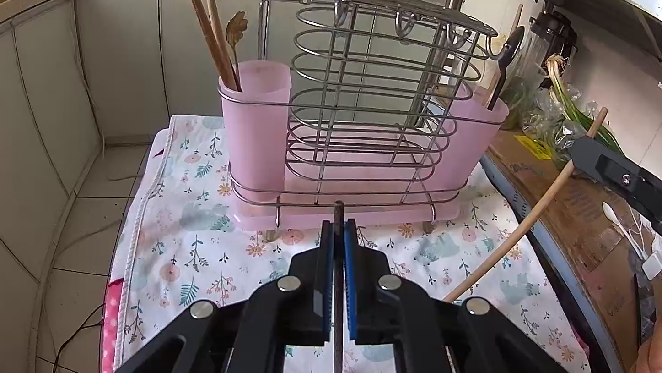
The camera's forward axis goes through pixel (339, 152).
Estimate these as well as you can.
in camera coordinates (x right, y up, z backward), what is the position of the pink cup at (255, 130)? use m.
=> (-0.066, 0.022, -0.216)
